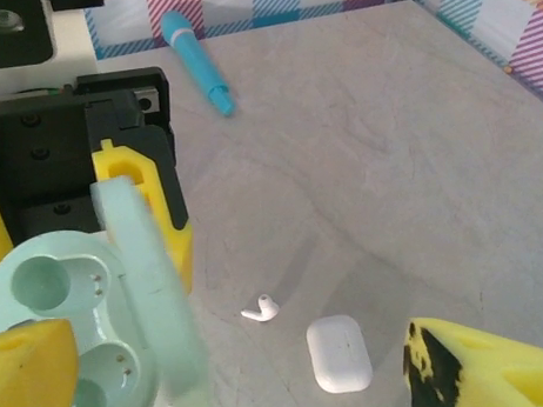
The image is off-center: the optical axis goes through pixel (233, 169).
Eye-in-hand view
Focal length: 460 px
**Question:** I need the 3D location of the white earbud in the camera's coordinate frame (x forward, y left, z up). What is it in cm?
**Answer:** [39.8, -2.5, -11.9]

